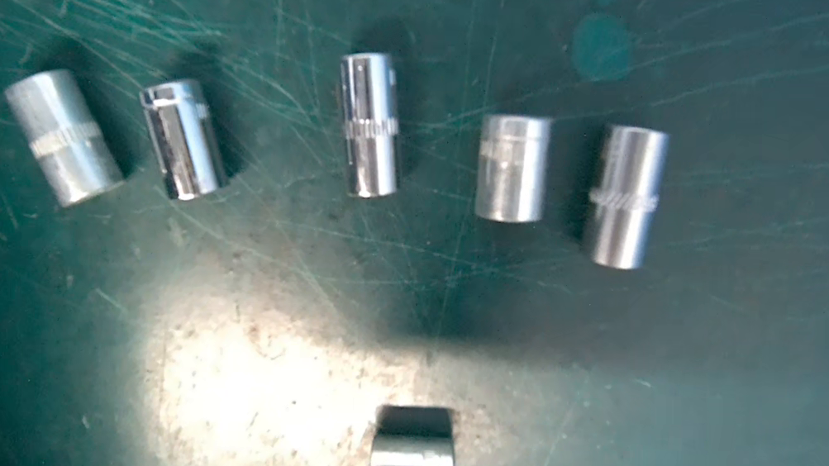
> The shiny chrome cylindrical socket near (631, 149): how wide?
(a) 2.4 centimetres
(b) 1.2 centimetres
b
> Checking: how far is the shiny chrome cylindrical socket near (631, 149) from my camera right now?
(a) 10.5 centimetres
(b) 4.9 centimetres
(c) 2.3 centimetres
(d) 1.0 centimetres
a
